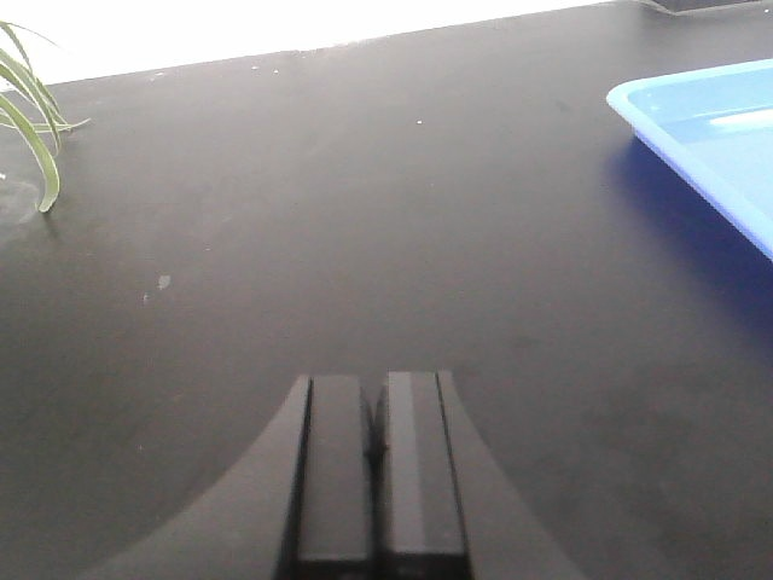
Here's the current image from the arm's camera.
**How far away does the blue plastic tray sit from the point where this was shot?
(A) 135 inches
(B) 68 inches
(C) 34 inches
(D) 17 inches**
D

